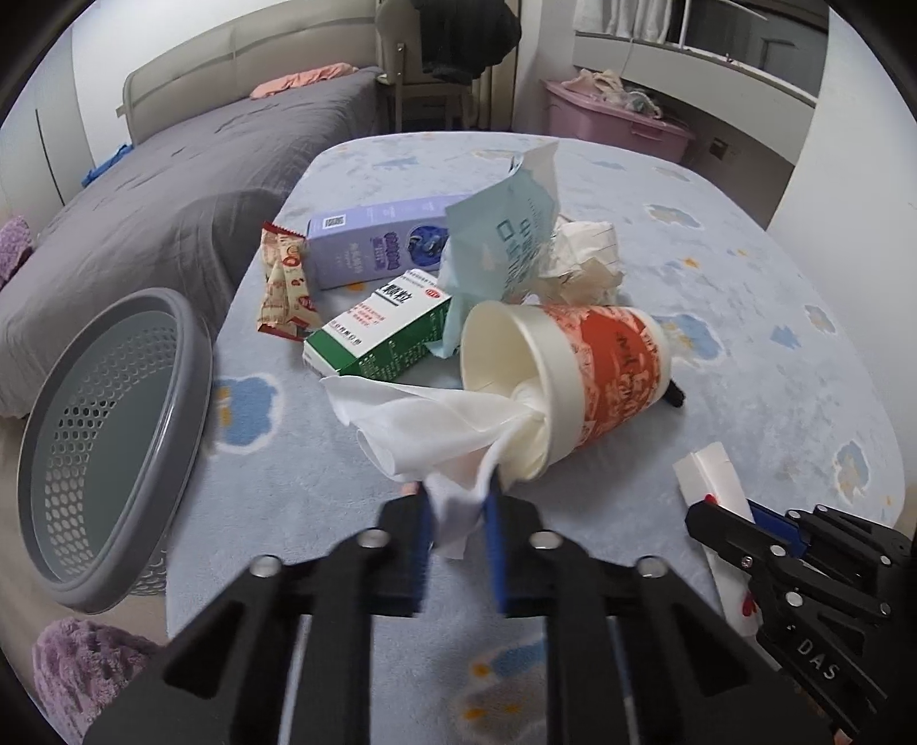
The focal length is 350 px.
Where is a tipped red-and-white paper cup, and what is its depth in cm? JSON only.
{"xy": [579, 372], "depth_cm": 11.7}
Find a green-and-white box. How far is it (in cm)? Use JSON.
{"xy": [377, 332], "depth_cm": 16.7}
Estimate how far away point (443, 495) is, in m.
0.107
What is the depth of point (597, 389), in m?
0.121
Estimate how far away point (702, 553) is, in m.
0.132
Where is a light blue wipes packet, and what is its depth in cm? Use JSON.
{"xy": [503, 246], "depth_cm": 11.7}
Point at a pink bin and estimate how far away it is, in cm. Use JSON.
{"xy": [613, 120], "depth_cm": 86.0}
